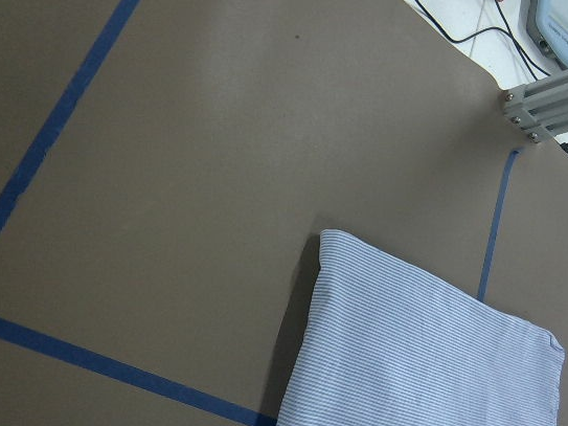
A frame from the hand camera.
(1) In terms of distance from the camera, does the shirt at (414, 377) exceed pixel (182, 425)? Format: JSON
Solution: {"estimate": true}
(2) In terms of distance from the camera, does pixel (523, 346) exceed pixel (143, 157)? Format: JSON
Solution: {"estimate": true}
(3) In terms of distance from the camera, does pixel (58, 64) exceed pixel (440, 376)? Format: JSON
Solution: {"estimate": false}
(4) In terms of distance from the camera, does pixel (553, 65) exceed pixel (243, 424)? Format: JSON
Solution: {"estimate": true}
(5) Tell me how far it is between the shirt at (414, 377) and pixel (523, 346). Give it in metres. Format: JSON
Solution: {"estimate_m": 0.157}
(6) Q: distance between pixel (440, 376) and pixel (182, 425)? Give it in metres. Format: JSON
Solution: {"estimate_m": 0.237}
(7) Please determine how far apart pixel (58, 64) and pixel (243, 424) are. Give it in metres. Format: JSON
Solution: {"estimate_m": 0.260}
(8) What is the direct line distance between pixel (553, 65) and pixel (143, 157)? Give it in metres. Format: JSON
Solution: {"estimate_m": 0.751}
